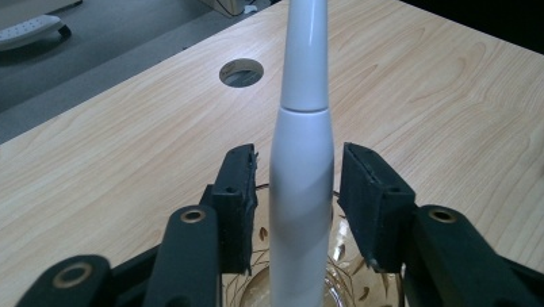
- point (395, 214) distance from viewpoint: 3 inches
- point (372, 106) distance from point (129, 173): 9 inches
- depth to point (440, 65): 12 inches
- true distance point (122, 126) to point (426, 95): 12 inches
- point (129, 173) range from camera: 10 inches
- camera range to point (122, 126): 11 inches
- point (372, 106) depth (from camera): 11 inches
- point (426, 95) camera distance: 12 inches
